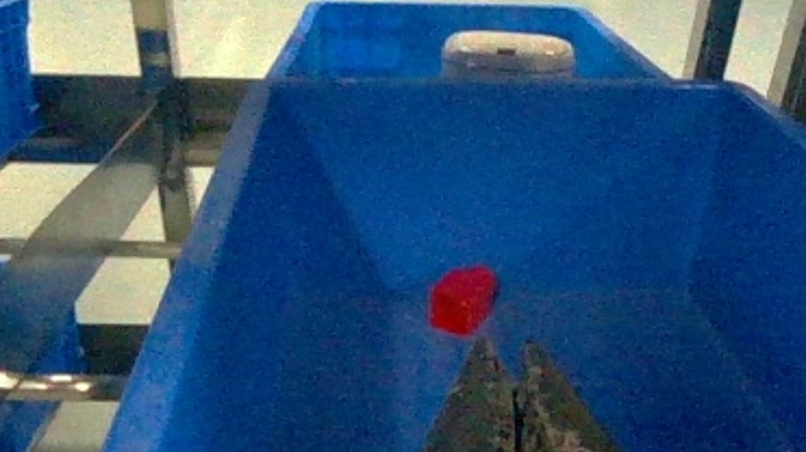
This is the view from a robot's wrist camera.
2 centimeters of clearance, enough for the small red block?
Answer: no
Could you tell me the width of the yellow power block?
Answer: I don't see any yellow power block in this image.
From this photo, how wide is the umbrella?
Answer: I can't tell, because I don't see any umbrella.
